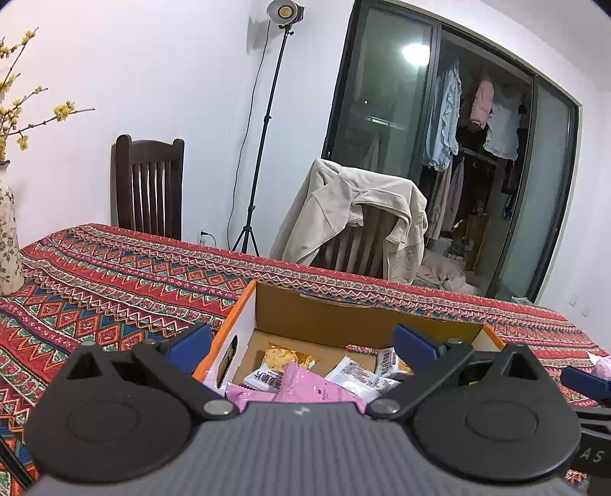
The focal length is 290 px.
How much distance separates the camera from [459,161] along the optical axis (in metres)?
2.749

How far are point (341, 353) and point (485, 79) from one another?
2.904 meters

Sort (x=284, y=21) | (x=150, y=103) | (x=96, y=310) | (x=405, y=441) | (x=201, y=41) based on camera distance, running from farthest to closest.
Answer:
(x=284, y=21) > (x=201, y=41) > (x=150, y=103) > (x=96, y=310) > (x=405, y=441)

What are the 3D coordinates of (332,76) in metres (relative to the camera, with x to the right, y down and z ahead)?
(0.191, -1.148, 1.589)

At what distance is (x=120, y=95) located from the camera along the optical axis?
568 mm

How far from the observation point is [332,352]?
0.345 meters

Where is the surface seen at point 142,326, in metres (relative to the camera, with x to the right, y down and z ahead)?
(-0.199, 0.089, 0.305)

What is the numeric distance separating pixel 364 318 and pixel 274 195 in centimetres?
149.8

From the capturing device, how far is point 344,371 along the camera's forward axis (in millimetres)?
290

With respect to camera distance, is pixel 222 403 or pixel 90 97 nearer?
pixel 222 403

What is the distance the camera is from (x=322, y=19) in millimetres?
1414

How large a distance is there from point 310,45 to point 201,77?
90.1cm

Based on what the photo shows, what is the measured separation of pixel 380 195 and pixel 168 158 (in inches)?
31.95

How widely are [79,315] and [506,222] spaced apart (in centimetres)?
370.3

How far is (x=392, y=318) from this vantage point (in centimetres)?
33.8

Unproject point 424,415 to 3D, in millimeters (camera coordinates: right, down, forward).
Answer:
(28, 37, 53)

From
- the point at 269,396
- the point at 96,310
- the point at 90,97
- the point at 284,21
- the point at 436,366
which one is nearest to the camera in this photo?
the point at 436,366

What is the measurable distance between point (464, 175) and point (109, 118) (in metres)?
3.534

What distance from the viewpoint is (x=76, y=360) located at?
0.218 feet

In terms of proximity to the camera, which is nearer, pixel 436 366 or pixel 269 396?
pixel 436 366

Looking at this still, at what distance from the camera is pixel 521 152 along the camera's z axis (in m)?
2.241

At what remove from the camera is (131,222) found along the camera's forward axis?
27.80 inches

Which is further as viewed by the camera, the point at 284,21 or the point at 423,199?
the point at 284,21
